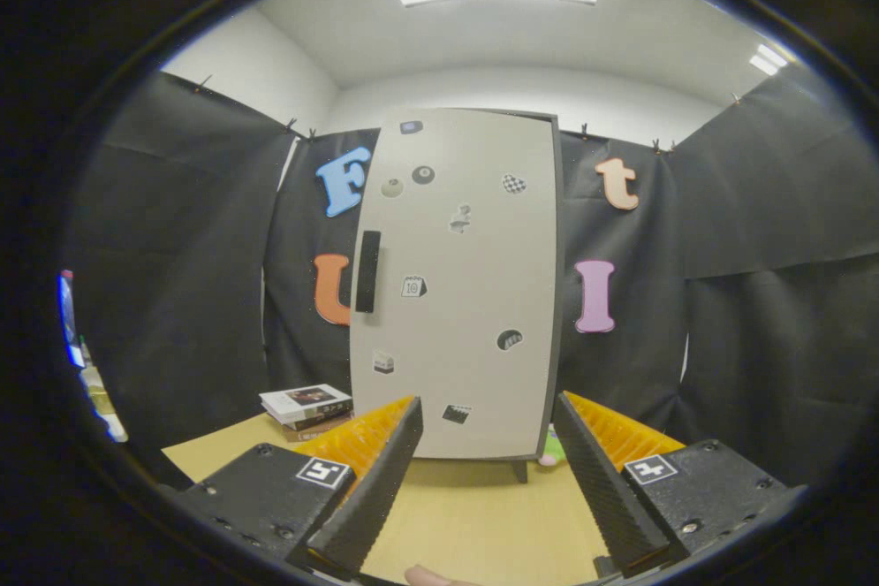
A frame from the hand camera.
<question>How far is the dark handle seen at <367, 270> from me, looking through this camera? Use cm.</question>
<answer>About 48 centimetres</answer>
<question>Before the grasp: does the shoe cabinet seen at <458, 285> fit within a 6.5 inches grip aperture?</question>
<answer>No</answer>
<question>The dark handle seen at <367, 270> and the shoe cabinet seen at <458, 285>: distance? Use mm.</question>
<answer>About 164 millimetres</answer>
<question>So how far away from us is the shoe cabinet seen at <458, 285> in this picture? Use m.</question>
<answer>About 0.50 metres</answer>
